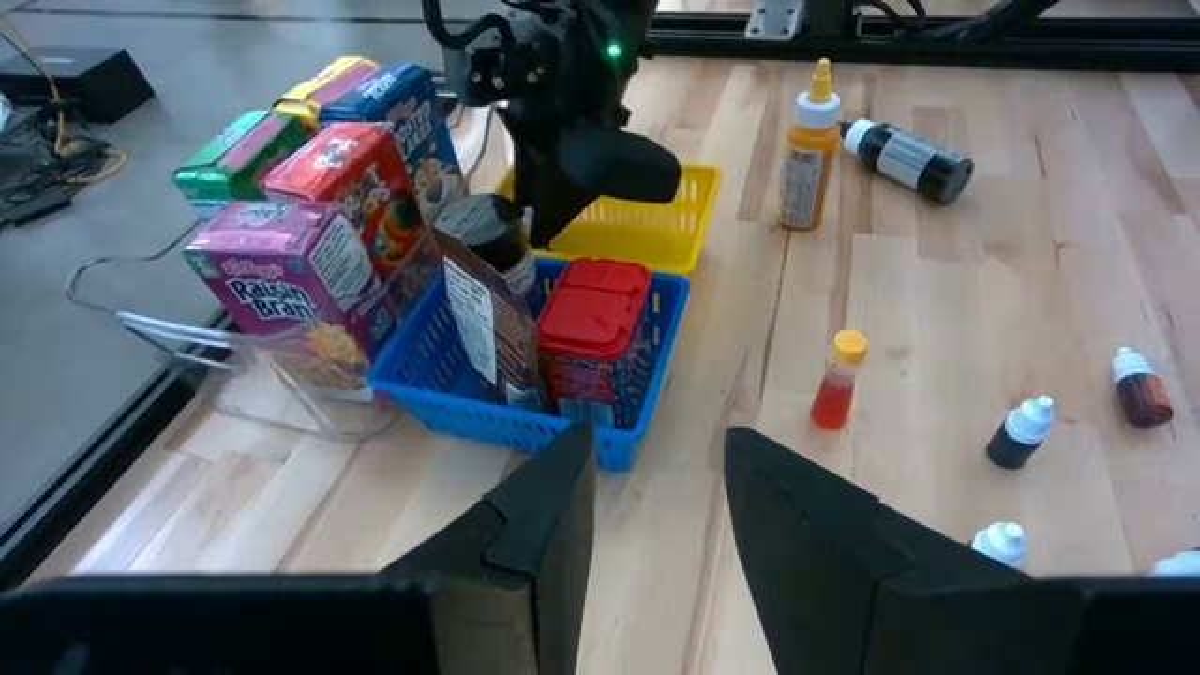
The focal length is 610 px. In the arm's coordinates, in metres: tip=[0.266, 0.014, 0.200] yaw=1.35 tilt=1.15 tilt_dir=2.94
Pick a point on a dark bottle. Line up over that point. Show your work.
Dark bottle: at (1022, 432)
Where the gripper would land: below the picture
Gap right in the picture ≈ 0.185 m
Gap up in the picture ≈ 0.115 m
Picture right, in the arm's axes = (cos(yaw), sin(yaw)) = (cos(1.35), sin(1.35)) = (0.219, 0.976)
Picture up, in the arm's axes = (-sin(yaw), cos(yaw)) = (-0.976, 0.219)
Move = gap right × picture right + gap up × picture up = 0.185 × (0.219, 0.976) + 0.115 × (-0.976, 0.219) = (-0.072, 0.206) m
Goal = tip + move = (0.266, 0.014) + (-0.072, 0.206) = (0.194, 0.220) m
Distance to move = √((-0.072)² + 0.206²) = 0.218 m
Already lined up (within 0.02 m)? 0.218 ≥ 0.02, so no
